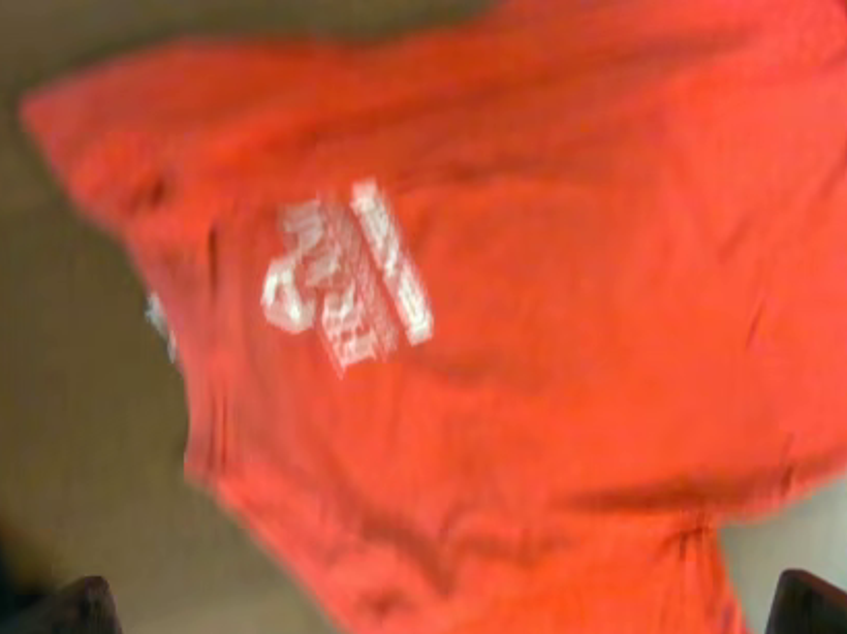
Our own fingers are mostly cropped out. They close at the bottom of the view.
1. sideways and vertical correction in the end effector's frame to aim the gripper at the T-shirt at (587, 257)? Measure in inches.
Right by 3.3 in / down by 1.8 in.
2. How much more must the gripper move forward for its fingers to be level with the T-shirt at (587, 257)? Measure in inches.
13.1 in.
